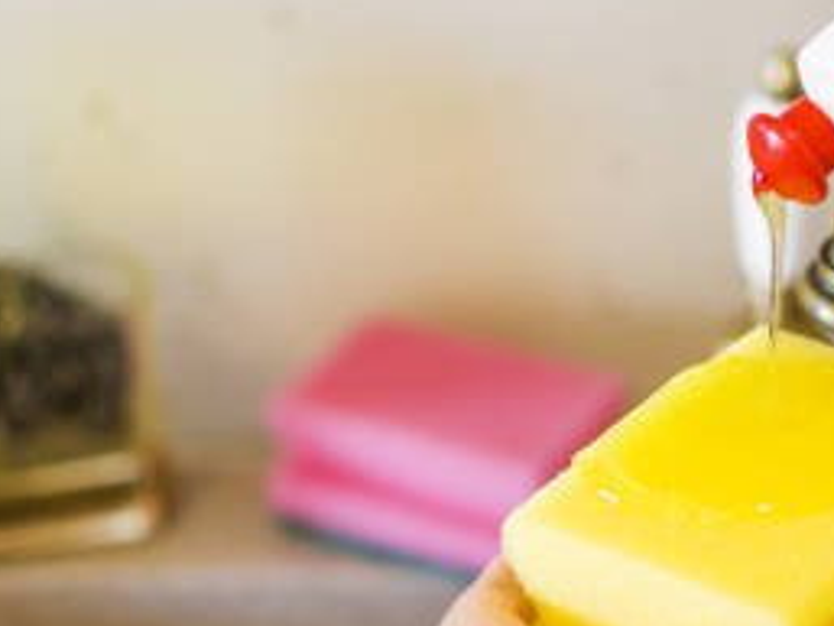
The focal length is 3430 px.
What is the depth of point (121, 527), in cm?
92.7
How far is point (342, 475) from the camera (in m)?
0.918
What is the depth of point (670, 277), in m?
0.951
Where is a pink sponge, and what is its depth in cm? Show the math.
Pixel: (429, 439)
Opposite edges: (277, 465), (624, 407)
Size in pixels = √((624 − 277)² + (465 − 407)²) = 352 px
Physical size ≈ 9.3 cm
Distance = focal length × physical size / size in pixels = 3430 × 9.3 / 352 = 90.6 cm
